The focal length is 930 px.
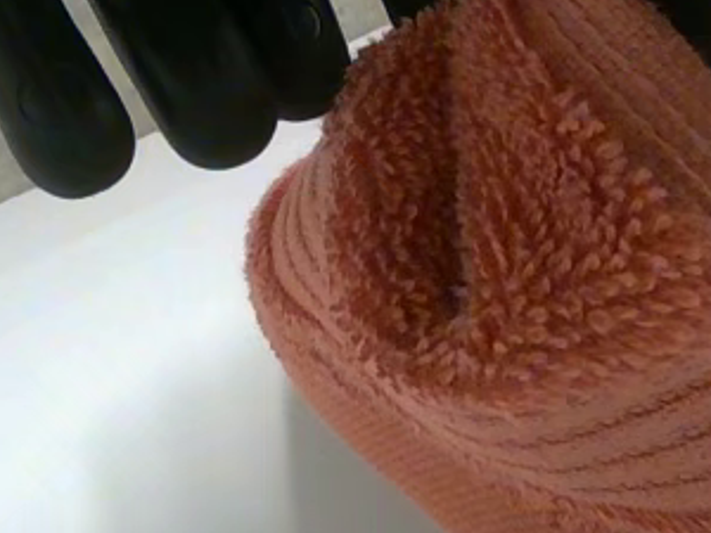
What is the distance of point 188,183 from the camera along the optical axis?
49.5 cm

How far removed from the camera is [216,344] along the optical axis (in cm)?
32.1

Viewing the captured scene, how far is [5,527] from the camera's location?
0.896ft

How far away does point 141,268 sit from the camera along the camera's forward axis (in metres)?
0.41

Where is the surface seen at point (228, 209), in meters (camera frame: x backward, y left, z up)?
(-0.436, 0.060, 0.027)

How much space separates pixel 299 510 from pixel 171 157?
0.36 meters

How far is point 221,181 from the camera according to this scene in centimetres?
47.6

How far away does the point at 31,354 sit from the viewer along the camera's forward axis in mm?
375

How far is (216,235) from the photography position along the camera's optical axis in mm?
410

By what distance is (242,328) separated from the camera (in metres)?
0.33

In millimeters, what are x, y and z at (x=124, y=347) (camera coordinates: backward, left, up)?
(-348, 86, -29)
